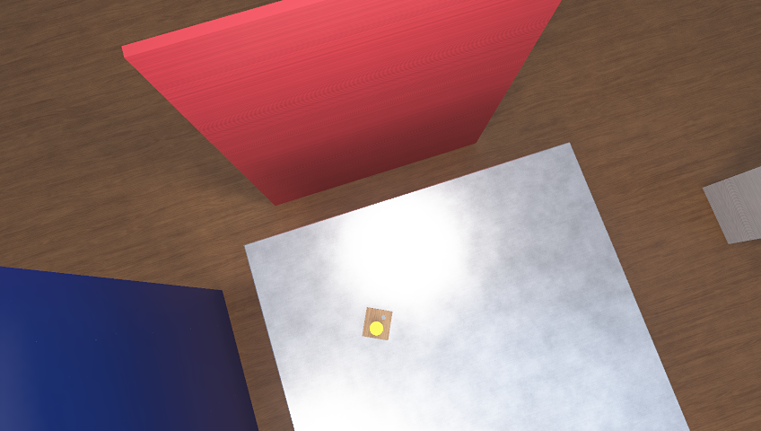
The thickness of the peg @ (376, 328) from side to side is 28 mm.
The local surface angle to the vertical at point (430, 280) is 90°.
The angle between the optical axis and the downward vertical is 11°.
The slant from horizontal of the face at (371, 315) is 0°.
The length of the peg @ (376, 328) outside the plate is 14 mm.
